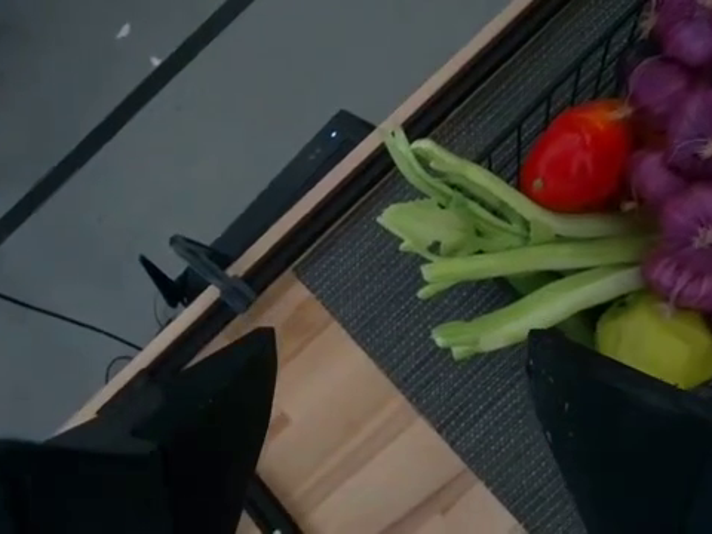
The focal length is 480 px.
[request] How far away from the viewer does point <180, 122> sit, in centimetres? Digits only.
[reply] 142
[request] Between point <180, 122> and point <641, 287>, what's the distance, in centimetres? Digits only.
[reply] 139
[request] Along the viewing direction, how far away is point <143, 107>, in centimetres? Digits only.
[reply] 146
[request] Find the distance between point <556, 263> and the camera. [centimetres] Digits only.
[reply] 30
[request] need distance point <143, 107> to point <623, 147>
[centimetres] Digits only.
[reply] 147
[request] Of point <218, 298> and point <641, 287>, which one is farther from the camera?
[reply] point <218, 298>
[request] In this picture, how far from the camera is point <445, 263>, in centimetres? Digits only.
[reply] 29
